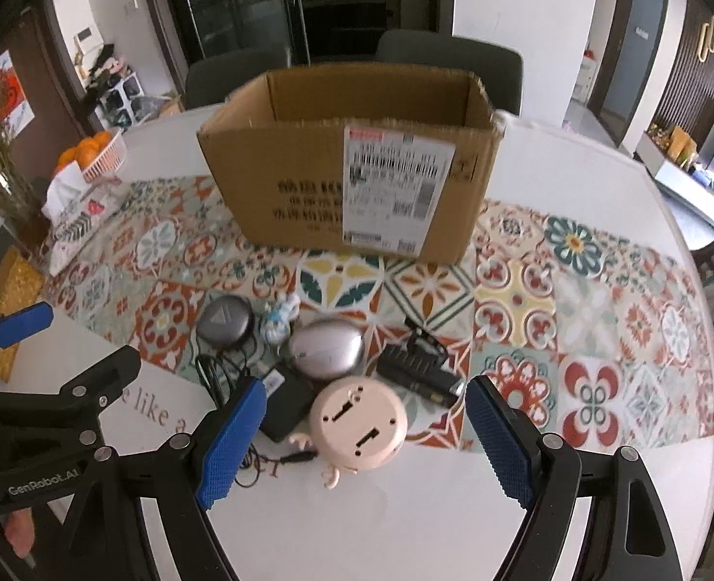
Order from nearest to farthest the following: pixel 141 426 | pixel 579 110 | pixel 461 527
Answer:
pixel 461 527
pixel 141 426
pixel 579 110

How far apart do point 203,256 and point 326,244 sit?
0.534ft

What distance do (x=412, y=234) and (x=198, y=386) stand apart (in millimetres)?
251

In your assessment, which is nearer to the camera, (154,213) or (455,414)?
(455,414)

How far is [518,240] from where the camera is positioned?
314 millimetres

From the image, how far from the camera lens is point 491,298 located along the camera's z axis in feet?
0.914

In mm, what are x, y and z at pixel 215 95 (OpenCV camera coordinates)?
(-395, -540, 632)

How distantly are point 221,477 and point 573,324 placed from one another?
1.073 feet

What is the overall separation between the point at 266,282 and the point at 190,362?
0.384 ft

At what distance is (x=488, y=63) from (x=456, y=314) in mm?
672

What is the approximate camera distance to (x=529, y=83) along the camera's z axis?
0.970m

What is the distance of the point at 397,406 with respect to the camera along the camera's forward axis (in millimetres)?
207

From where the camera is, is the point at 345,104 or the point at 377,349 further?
the point at 345,104

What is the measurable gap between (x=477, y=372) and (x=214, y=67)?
915 mm

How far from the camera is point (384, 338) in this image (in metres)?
0.267

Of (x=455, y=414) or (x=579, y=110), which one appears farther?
(x=579, y=110)

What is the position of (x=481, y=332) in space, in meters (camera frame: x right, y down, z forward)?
(0.116, 0.039, 0.261)

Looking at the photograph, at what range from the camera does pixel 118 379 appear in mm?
105

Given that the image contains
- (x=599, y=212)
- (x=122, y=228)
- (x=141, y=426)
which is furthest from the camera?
(x=122, y=228)

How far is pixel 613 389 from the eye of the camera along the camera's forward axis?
0.213 m

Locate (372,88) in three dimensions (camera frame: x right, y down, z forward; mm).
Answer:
(15, -221, 275)

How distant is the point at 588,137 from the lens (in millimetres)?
1808

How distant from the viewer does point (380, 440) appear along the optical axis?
192 millimetres
